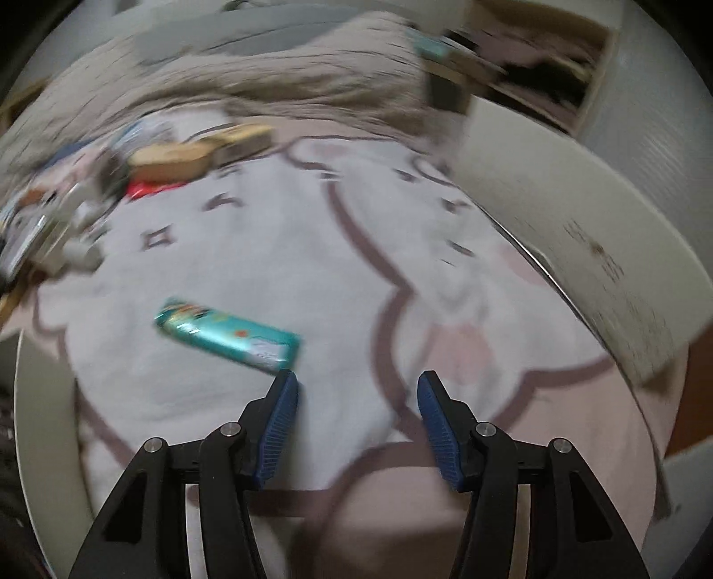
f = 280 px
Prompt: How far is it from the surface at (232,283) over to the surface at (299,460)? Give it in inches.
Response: 4.0 inches

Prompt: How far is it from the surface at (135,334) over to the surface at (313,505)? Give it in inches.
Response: 5.0 inches

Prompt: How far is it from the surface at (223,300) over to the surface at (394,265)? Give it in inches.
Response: 4.0 inches

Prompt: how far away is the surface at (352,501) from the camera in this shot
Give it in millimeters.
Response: 86 millimeters

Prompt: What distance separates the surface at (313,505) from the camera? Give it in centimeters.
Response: 8.3 centimeters

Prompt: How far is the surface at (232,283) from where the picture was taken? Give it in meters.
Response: 0.144 meters

